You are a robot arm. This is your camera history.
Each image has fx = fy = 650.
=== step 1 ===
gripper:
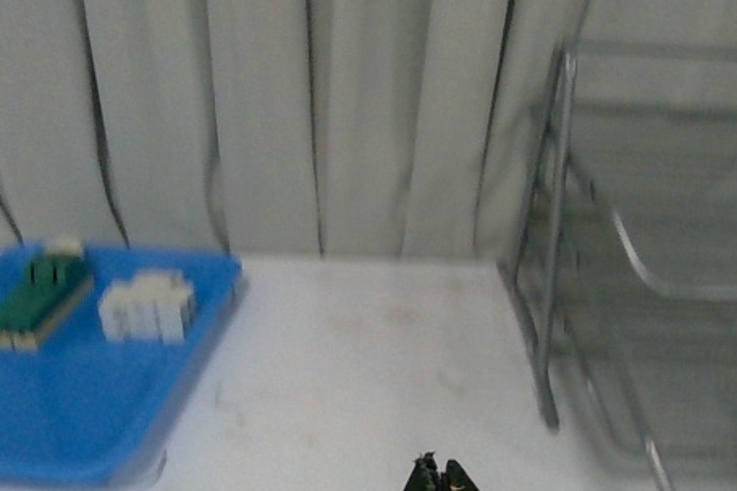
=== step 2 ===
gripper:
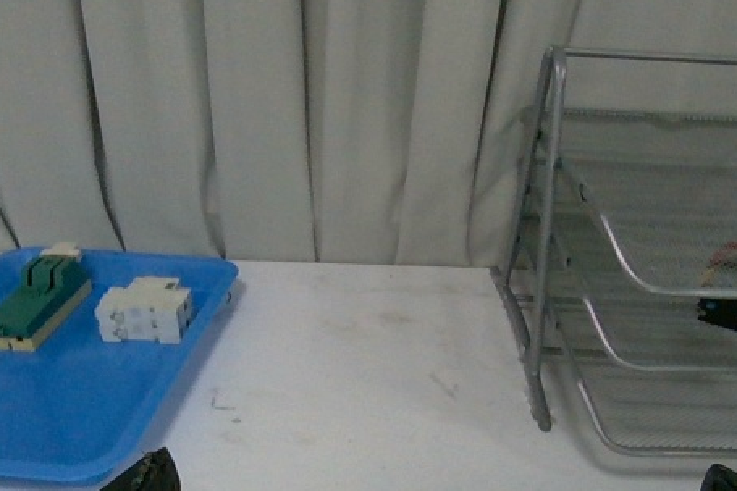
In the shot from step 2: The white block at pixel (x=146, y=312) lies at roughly 56.3cm from the camera.
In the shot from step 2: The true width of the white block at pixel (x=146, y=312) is 8.1cm.
